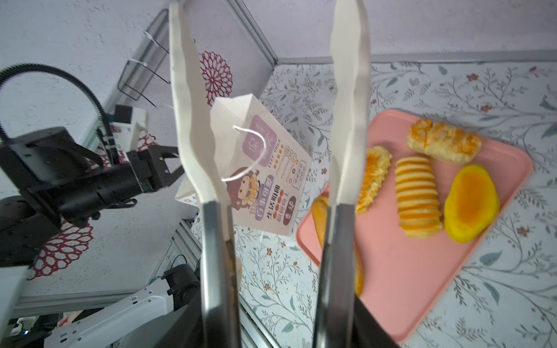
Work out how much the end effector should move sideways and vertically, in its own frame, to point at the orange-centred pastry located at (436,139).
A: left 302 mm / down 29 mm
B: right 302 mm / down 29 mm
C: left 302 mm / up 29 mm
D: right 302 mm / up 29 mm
B
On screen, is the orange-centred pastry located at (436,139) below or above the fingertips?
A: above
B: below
A
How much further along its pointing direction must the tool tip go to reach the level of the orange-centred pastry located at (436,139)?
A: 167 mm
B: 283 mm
B
